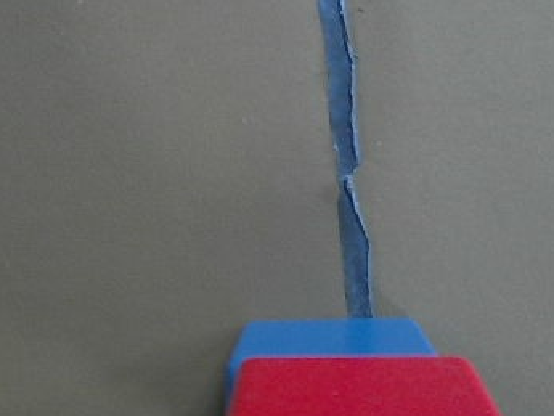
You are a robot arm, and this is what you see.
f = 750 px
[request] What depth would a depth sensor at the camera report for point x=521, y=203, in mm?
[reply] About 219 millimeters.
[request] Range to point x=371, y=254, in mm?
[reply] About 221 millimeters.
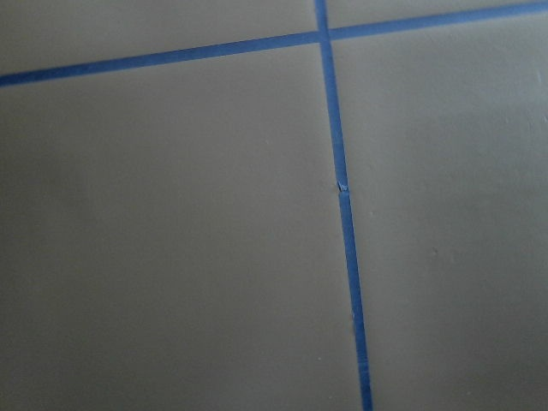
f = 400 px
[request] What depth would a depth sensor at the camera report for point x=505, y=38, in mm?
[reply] About 349 millimeters.
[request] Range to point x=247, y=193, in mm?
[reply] About 357 millimeters.
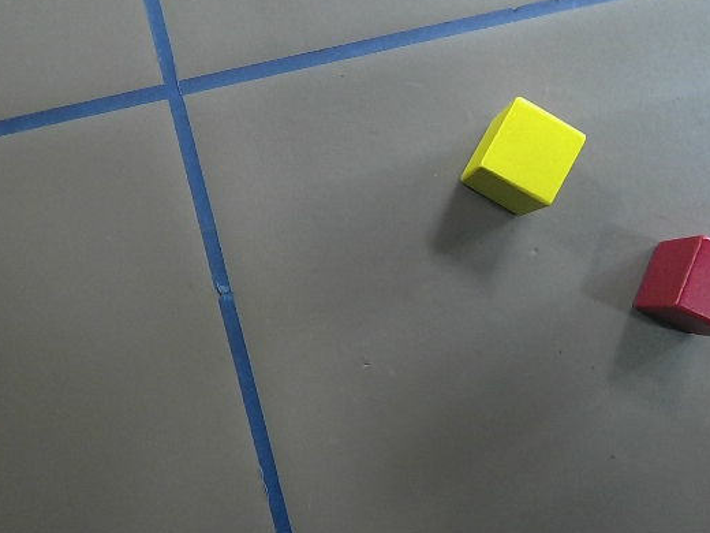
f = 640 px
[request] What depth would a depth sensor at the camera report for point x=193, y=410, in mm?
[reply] About 401 millimeters.
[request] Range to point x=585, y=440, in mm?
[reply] About 420 millimeters.
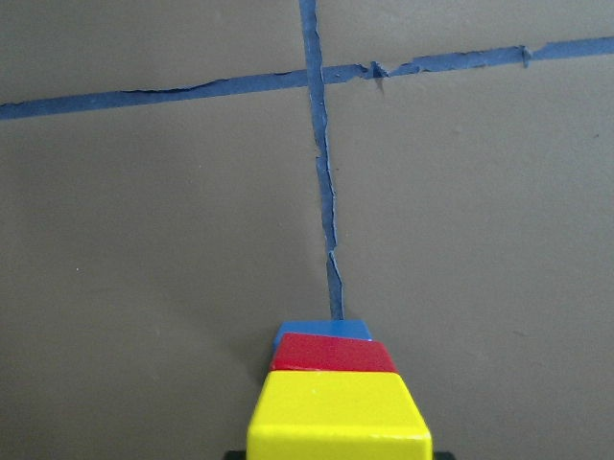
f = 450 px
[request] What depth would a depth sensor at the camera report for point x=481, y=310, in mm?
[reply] About 268 millimeters.
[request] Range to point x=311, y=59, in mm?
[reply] About 268 millimeters.
